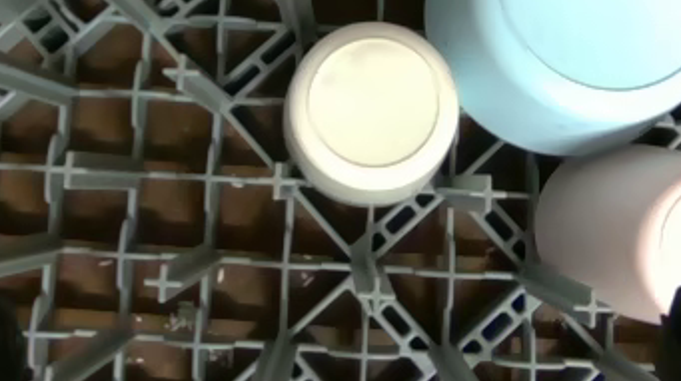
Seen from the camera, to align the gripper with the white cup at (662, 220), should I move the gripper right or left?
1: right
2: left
1

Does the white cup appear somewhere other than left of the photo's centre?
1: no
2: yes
2

